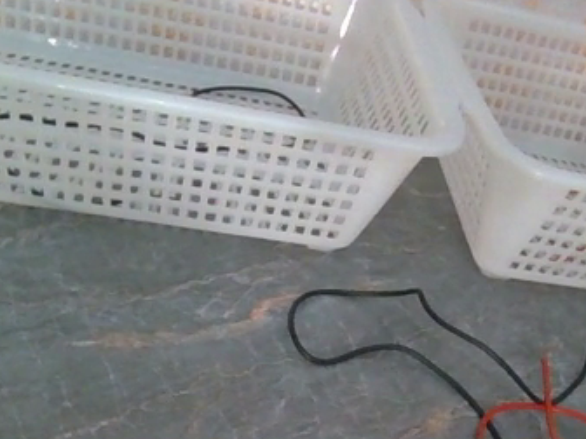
### Need the farther of the point at column 583, row 286 and the point at column 147, row 413 from the camera.
point at column 583, row 286

### what is distance of the point at column 471, row 269 to the camera
Give it in centimeters. Just the number.
45.2

### the depth at the point at column 546, row 218? Give it in centimeters. Just the number.
39.0

### How far does the point at column 546, row 218 sit from the point at column 456, row 269? Give it in centimeters. Just the number.
7.7

### Range to the point at column 572, row 243? Give it in centimeters. Just the number.
40.8

### Say the depth of the point at column 18, row 225. Give it in centimeters. Just the number.
39.5

### Tell me the distance between the camera and the point at column 456, row 269. Give it in centimeters. Just the number.
44.8

